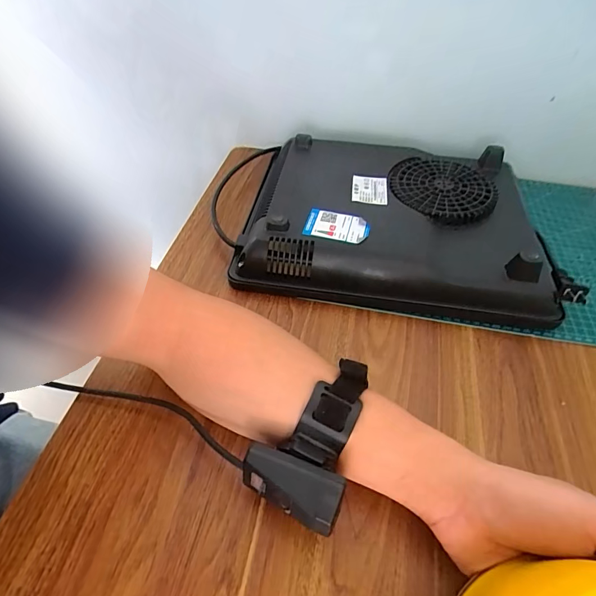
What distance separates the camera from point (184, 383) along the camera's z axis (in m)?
0.30

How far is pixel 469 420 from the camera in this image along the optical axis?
347 millimetres

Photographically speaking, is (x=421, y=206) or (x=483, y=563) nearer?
(x=483, y=563)

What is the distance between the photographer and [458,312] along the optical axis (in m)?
0.41

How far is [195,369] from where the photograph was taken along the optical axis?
29.2 cm

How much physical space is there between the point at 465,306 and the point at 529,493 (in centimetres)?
20.5

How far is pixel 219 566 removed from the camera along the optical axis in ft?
0.88

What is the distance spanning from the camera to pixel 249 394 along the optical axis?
28.2cm

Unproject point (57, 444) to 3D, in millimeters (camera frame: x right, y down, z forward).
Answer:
(-191, 116, 317)

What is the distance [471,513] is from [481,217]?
1.054ft

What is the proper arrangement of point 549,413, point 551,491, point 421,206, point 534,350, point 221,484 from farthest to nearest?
point 421,206 > point 534,350 > point 549,413 > point 221,484 > point 551,491

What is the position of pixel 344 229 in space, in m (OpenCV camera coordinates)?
(0.049, -0.072, 0.420)

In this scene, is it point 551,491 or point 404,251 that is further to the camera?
point 404,251

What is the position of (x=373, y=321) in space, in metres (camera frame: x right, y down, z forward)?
(0.078, 0.024, 0.411)

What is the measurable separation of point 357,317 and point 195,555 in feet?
0.82

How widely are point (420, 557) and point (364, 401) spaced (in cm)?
11.4

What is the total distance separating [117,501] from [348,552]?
0.555ft

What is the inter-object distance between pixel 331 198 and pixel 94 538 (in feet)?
1.34

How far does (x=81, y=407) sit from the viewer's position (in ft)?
1.11

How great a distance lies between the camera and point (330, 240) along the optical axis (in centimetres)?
41.2

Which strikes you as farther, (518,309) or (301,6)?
(518,309)

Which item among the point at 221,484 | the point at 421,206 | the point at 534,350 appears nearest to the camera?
the point at 221,484

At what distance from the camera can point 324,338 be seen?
1.298ft
